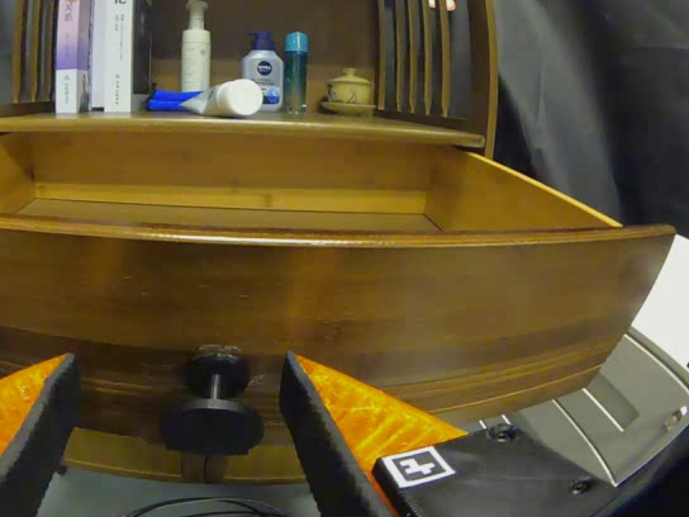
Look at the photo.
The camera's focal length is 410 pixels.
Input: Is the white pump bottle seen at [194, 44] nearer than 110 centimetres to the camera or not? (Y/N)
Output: Y
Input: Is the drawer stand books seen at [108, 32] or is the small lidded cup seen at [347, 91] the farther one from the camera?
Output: It's the small lidded cup.
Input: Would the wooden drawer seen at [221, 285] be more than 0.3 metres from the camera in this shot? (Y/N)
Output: N
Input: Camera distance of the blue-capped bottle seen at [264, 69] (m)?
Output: I'd estimate 0.537 metres.
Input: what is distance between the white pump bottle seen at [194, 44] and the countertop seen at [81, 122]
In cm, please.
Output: ~28.7 centimetres
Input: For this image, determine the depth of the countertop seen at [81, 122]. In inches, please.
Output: The camera is 12.0 inches from the countertop seen at [81, 122].
